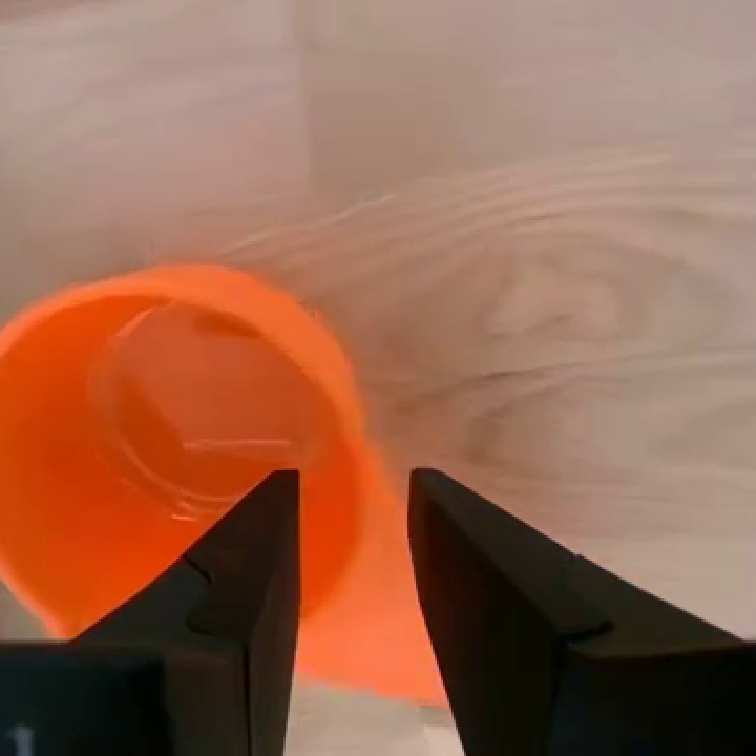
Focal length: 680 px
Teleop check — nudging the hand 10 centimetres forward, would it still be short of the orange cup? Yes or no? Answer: No.
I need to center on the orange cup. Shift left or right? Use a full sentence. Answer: From the hand's current position, the orange cup is to the left.
